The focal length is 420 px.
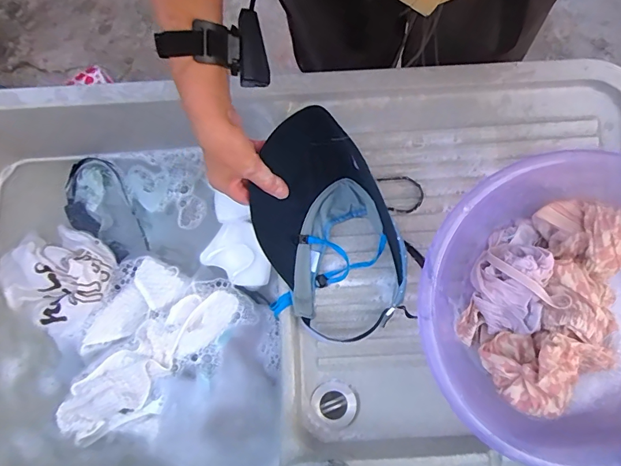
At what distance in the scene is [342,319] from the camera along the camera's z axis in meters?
0.53

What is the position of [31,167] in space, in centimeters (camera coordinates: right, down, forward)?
(-46.1, -11.0, 78.5)

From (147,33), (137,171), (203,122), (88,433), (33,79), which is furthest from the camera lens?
(33,79)

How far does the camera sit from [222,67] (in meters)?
0.43

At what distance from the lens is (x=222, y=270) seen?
2.174 ft

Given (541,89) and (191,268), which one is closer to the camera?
(541,89)

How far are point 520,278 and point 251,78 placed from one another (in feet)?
1.16

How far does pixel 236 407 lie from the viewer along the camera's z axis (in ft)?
2.02

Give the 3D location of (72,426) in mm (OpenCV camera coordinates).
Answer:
(-335, 278, 650)

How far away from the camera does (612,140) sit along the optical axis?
49.1cm

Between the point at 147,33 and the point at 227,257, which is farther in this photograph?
the point at 147,33

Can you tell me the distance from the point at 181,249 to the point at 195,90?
32.3cm

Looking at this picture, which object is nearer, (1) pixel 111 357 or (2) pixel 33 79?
(1) pixel 111 357

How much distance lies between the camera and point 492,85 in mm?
517

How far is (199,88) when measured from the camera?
422mm

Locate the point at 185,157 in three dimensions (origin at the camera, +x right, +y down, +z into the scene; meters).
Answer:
(-0.195, -0.120, 0.714)

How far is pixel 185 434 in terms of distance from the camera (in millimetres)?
622

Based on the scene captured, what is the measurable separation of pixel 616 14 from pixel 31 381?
183.9cm

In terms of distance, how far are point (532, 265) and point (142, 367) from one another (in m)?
0.55

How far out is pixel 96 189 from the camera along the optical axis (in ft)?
2.40

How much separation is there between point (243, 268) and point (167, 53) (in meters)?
0.33

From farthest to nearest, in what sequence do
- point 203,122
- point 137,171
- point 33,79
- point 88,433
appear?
1. point 33,79
2. point 137,171
3. point 88,433
4. point 203,122

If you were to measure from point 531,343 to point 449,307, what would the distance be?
0.341 ft
